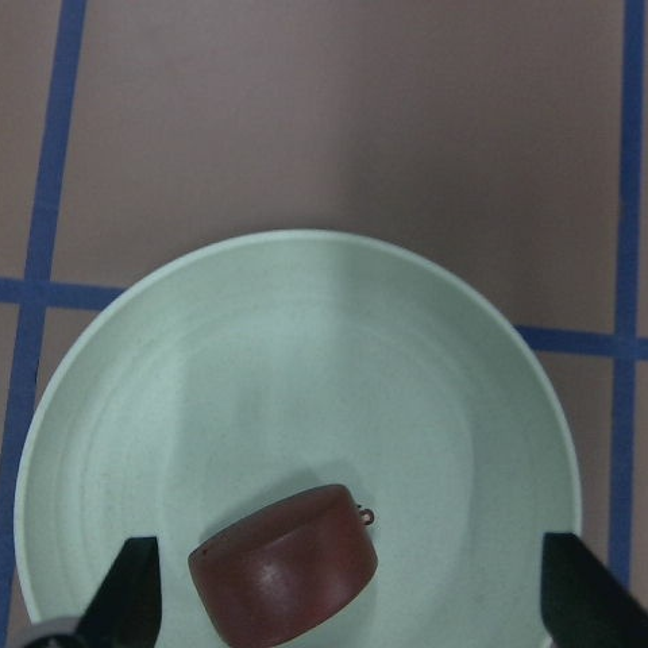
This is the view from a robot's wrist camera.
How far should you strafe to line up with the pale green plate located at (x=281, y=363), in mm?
19 mm left
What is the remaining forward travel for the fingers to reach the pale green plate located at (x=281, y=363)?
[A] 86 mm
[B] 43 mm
[A] 86 mm
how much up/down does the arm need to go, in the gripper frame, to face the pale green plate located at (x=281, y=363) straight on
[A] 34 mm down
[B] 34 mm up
[B] 34 mm up
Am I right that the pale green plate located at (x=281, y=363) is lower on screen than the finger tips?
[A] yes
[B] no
[B] no
